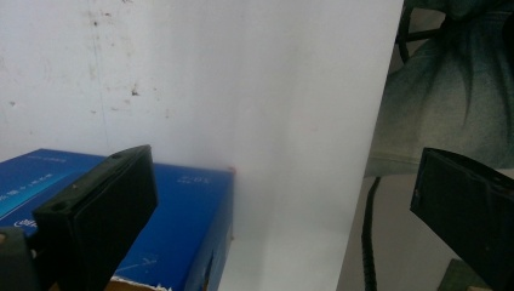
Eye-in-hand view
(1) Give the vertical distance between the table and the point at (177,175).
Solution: ~2.4 cm
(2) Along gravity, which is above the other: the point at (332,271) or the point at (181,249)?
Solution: the point at (181,249)
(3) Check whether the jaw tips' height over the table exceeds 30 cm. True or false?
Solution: false
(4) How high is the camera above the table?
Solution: ~27.1 cm
